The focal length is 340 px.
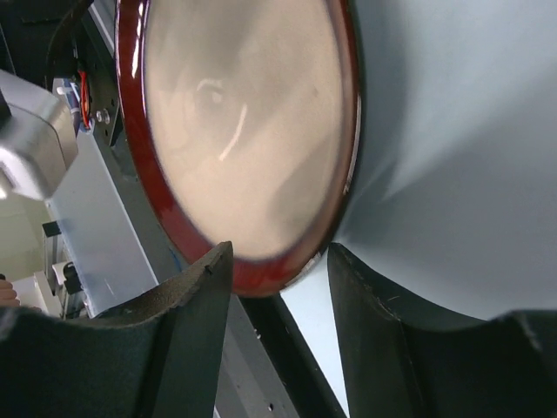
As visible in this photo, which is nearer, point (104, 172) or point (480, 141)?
point (480, 141)

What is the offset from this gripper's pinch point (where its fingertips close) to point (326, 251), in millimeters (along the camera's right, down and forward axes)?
(23, 2, 16)

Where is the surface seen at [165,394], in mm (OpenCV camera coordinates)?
(-24, 38, 70)

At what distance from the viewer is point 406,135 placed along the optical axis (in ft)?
0.407

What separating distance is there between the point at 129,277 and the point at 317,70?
35.2 cm

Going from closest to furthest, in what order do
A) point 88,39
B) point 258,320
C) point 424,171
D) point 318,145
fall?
1. point 424,171
2. point 318,145
3. point 258,320
4. point 88,39

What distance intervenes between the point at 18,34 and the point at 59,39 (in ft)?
0.059

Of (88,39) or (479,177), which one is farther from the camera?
(88,39)

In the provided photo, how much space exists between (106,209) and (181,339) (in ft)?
1.226

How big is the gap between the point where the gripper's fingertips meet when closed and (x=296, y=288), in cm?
5.0

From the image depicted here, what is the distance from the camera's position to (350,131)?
5.14 inches

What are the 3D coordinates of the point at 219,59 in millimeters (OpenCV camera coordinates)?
(-32, -78, 175)

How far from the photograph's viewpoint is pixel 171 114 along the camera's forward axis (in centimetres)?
22.2

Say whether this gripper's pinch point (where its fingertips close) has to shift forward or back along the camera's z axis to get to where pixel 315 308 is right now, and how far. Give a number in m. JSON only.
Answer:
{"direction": "forward", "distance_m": 0.034}

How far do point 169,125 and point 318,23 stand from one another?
133mm

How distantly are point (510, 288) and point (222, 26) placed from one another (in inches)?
6.59

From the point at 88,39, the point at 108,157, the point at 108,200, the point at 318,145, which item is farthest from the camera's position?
the point at 108,200

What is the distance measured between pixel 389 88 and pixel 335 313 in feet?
0.284

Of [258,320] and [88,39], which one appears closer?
[258,320]

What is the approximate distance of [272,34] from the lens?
0.147m

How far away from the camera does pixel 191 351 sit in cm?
8.4

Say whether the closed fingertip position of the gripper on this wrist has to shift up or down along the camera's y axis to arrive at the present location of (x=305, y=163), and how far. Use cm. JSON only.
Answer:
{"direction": "up", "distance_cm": 3.8}

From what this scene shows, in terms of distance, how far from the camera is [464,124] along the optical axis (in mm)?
109

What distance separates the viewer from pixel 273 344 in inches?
8.68

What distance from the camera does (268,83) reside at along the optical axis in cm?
15.6

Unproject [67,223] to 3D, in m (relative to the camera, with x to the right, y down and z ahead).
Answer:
(-0.374, 0.021, 0.586)

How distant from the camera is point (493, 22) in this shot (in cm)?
9.7
